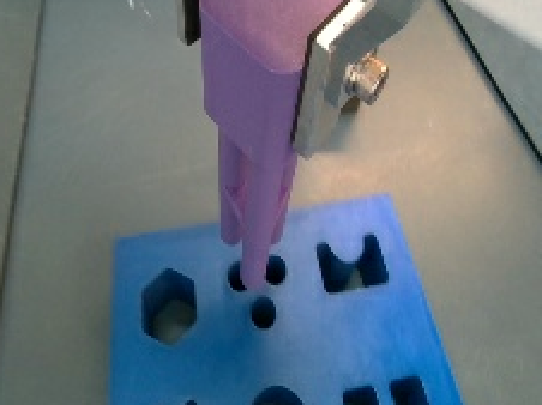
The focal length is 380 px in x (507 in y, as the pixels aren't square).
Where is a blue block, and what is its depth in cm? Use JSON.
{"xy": [341, 329], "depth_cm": 26.4}
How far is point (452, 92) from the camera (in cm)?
43.4
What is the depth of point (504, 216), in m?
0.361
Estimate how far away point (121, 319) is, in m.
0.266
